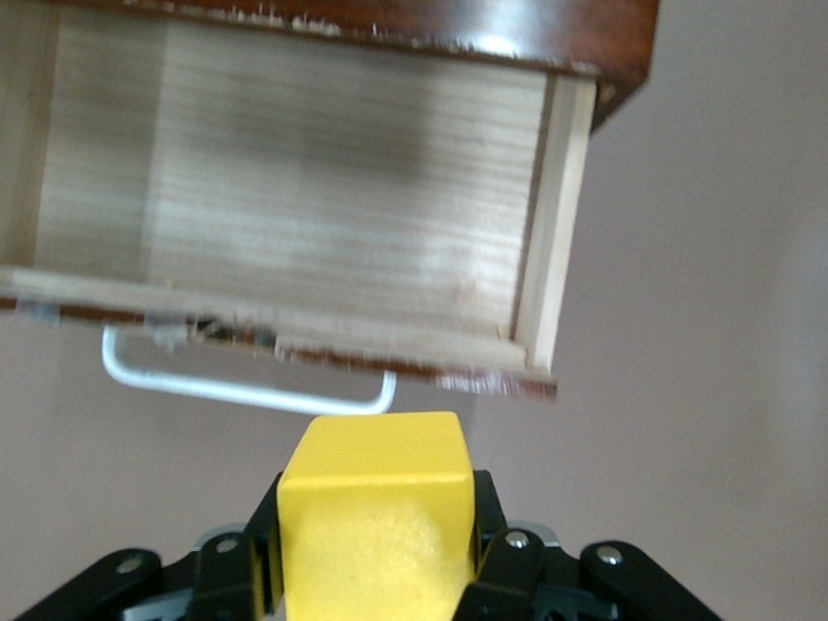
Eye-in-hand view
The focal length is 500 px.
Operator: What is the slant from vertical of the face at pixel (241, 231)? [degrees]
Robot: 88
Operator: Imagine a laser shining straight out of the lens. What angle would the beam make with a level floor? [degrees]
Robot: 89
